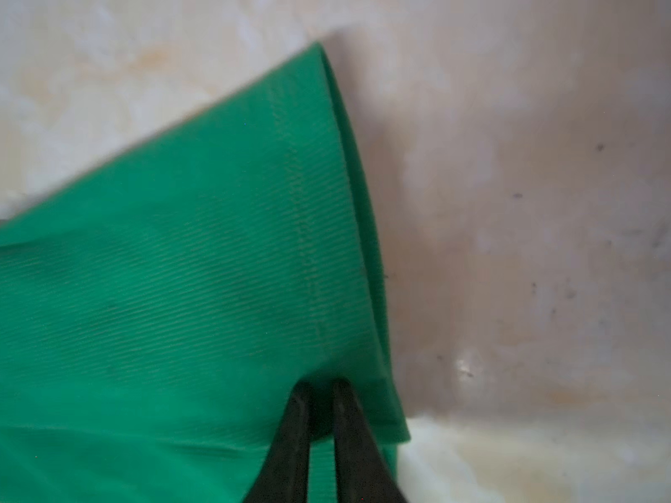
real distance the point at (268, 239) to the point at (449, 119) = 6.6 cm
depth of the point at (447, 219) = 9.2 cm
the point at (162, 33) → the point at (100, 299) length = 9.6 cm
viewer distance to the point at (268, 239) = 9.3 cm
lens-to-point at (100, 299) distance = 10.5 cm
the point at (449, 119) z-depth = 8.7 cm
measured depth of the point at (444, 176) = 9.0 cm
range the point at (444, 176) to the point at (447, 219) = 1.3 cm
